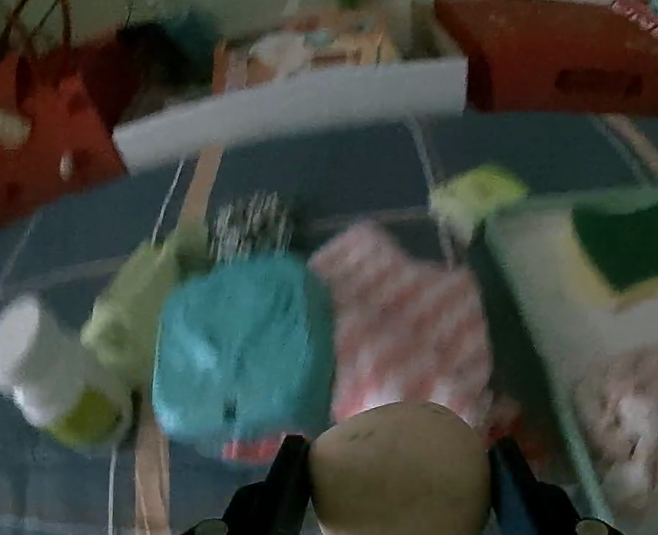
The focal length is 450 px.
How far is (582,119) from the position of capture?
400 millimetres

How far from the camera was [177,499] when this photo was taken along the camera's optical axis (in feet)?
0.709

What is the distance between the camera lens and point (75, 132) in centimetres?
45.4

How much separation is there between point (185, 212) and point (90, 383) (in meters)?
0.191

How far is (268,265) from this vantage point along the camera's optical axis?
201 mm

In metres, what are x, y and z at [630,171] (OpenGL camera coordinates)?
(0.267, 0.098, -0.331)

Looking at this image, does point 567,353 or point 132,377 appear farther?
point 132,377

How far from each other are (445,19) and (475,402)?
62.6 cm

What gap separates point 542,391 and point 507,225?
0.385 feet

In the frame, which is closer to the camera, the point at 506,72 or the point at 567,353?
the point at 567,353

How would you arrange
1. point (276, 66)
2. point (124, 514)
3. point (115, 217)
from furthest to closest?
point (276, 66)
point (115, 217)
point (124, 514)

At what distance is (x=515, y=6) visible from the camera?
22.14 inches

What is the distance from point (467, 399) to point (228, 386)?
0.306 ft

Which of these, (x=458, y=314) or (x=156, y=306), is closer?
(x=458, y=314)

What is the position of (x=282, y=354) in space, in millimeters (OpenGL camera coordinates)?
(-18, -33, -170)

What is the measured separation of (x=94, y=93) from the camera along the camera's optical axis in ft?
1.428

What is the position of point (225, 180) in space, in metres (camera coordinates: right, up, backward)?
(-0.096, 0.081, -0.399)

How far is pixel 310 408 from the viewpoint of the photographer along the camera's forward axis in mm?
164

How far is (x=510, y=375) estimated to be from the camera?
0.230m

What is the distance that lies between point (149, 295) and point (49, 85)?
0.352 meters

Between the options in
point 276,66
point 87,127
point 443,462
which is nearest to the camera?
point 443,462

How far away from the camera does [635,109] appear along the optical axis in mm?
485

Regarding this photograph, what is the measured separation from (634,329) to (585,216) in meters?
0.082
